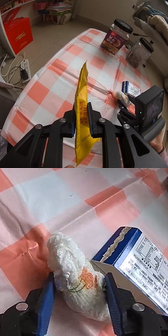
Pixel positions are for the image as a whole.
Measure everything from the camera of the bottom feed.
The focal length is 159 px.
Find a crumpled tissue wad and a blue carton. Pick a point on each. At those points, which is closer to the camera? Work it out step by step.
Crumpled tissue wad: at (76, 276), depth ≈ 10.8 cm
Blue carton: at (143, 271), depth ≈ 14.2 cm
Compare the depths: 10.8 < 14.2
Answer: crumpled tissue wad
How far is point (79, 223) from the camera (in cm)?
16.1
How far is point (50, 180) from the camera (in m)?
0.176
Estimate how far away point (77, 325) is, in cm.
12.0
